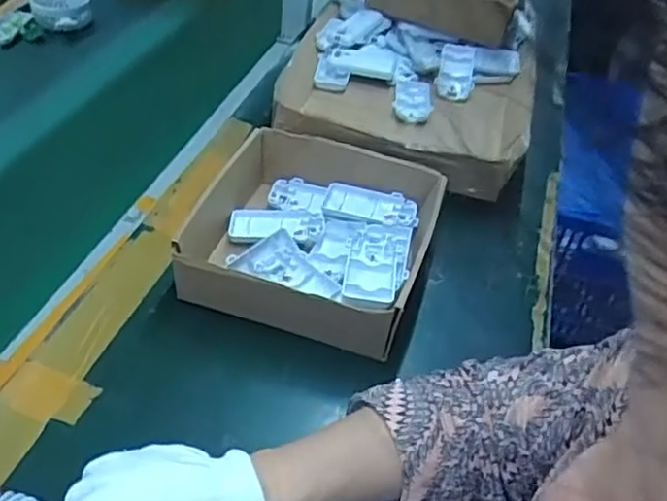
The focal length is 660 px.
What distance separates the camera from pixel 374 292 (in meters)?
0.57

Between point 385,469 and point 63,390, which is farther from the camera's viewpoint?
point 63,390

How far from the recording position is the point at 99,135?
1.03 metres

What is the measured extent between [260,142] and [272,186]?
0.169ft

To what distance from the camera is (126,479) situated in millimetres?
349

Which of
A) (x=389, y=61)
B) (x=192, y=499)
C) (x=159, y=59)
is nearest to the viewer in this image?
(x=192, y=499)

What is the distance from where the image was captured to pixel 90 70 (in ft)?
3.26

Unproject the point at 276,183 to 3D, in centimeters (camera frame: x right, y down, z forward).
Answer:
(-6.1, -7.1, 69.8)

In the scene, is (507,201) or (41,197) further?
(41,197)

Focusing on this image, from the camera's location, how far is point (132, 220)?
66.2 cm

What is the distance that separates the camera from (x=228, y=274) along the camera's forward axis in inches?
21.37

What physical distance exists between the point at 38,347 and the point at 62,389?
4.6 centimetres

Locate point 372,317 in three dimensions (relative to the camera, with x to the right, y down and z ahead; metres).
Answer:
(0.031, 0.053, 0.526)

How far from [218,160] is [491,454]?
44.7cm

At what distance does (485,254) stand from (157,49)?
0.65 metres

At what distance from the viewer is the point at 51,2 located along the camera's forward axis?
939 millimetres

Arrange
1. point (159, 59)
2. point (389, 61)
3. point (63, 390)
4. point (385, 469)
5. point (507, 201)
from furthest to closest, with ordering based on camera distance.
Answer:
1. point (159, 59)
2. point (389, 61)
3. point (507, 201)
4. point (63, 390)
5. point (385, 469)

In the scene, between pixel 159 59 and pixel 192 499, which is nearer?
pixel 192 499

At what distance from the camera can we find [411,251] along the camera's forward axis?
629 mm

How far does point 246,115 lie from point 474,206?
306 mm

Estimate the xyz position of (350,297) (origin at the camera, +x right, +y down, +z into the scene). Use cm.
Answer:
(1.5, 4.0, 55.9)

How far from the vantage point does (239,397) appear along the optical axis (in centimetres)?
54.8

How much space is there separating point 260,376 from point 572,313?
42.82 inches
